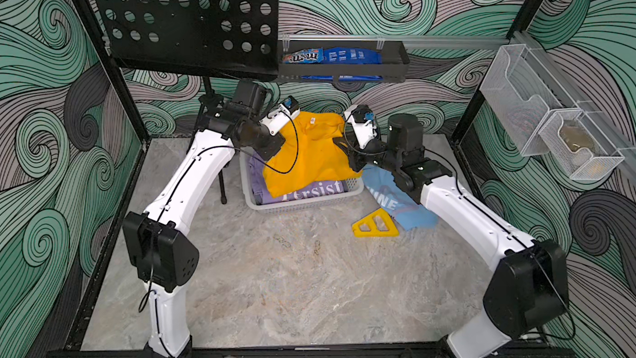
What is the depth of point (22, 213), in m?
0.70
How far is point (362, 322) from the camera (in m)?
0.82
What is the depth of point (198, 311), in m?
0.84
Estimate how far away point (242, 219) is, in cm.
101.3
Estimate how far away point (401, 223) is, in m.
0.98
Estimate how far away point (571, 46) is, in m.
0.78
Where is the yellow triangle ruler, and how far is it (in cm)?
(379, 223), 99.8 cm
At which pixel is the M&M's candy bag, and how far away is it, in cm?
(304, 56), 93.2 cm
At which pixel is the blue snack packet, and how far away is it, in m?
(339, 55), 0.944 m
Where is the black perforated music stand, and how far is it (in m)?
(208, 8), 0.695 m
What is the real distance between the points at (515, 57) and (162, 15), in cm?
92.9
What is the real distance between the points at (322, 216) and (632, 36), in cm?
79.4
